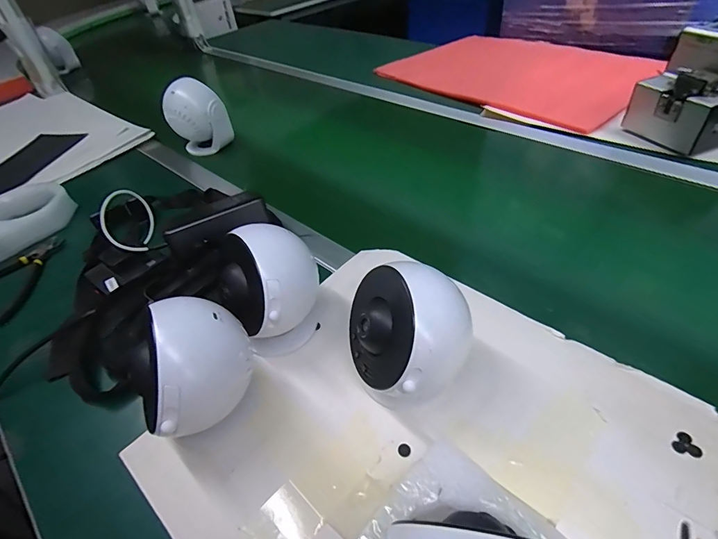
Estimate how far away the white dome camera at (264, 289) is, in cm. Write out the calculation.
Edges: (264, 223), (265, 356)
Real size ≈ 12.9 cm
Apparent size = sqrt((265 - 264)^2 + (356 - 223)^2) = 133 px
Focal length ≈ 390 px
Distance = focal length * real size / apparent size = 390 * 12.9 / 133 = 37.8 cm
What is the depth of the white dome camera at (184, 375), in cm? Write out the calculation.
Edges: (191, 296), (191, 435)
Real size ≈ 11.4 cm
Apparent size = 435 - 296 = 139 px
Distance = focal length * real size / apparent size = 390 * 11.4 / 139 = 32.0 cm
